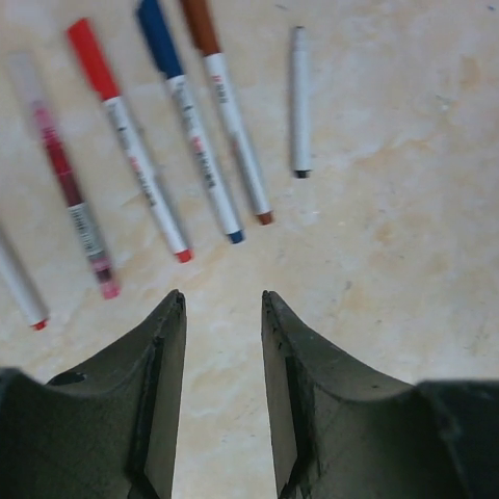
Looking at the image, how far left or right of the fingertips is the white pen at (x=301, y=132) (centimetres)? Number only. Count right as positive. +4.5
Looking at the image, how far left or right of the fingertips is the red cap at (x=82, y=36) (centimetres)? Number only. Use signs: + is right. -7.3
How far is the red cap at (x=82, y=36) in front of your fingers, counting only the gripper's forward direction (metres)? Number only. 0.132
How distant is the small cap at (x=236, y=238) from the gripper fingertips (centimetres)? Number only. 10.0
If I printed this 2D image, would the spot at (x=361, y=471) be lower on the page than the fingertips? yes
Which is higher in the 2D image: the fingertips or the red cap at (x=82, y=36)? the red cap at (x=82, y=36)
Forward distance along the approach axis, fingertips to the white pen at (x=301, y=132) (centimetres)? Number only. 12.7
